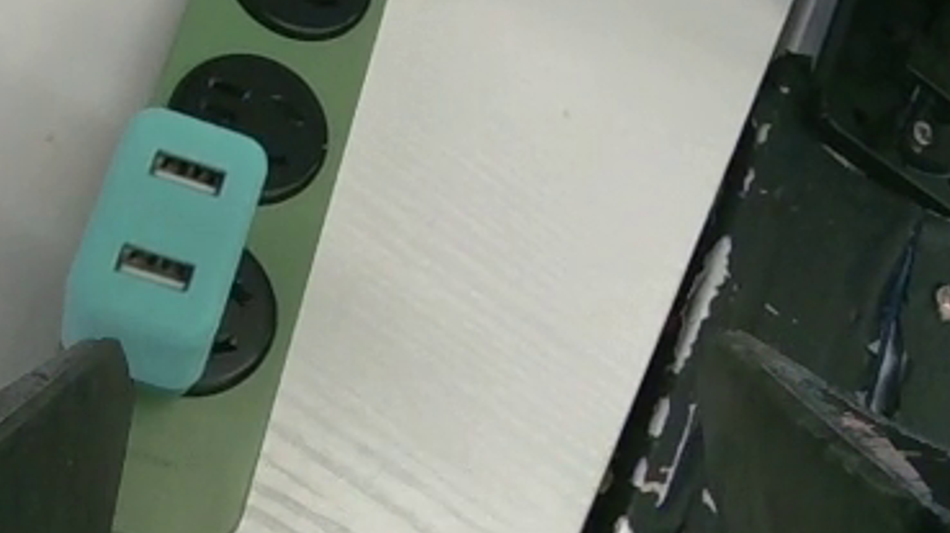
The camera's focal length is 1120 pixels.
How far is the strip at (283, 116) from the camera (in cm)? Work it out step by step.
Real size ≈ 4.6 cm
Edges: (160, 80), (353, 138)
Size in the image = √((353 − 160)² + (138 − 80)²) = 202 px
Depth = focal length × real size / size in the image = 1120 × 4.6 / 202 = 25.5 cm
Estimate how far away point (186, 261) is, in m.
0.18
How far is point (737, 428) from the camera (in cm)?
13.0
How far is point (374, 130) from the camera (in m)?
0.30
